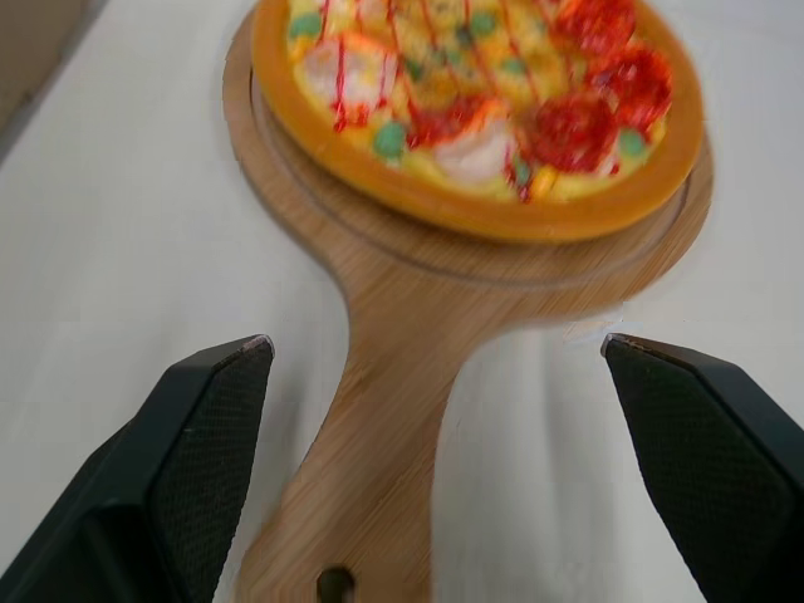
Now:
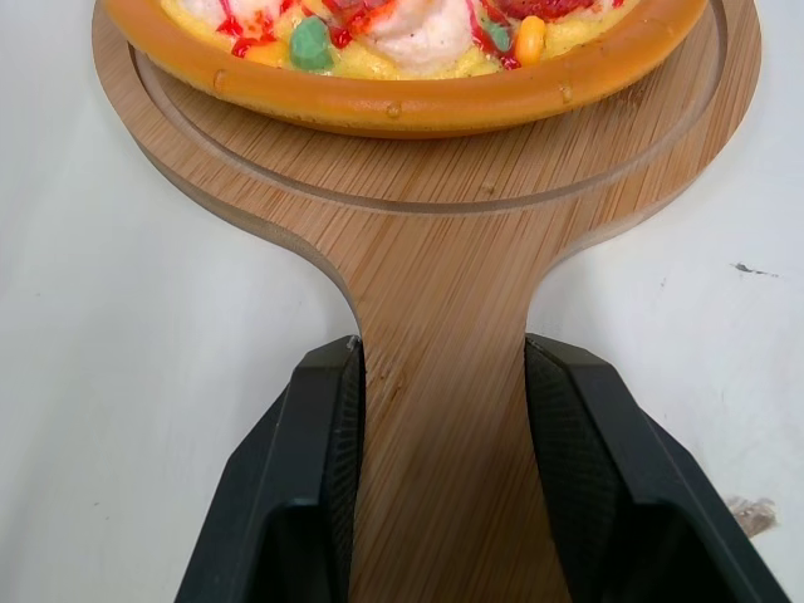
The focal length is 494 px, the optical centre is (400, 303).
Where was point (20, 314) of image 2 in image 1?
[120, 254]
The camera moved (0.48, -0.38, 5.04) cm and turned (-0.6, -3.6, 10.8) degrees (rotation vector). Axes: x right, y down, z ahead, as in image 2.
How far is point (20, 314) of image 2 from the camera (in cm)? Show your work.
Same point in image 1: (120, 254)
Lens distortion: small
Corrected for the turn = (120, 254) rotated by (0.6, 3.6, -10.8) degrees = (155, 299)
Disparity in x = 155 - 20 = 135 px
Pixels from centre = 155 - 400 = -245 px
Depth = (focal length * move right - pixels from centre * move ahead) / disparity = (494 * 0.48 - (-245) * 5.04) / 135 = (237.12 - (-1234.8)) / 135 = 1471.92 / 135 = 10.9 cm
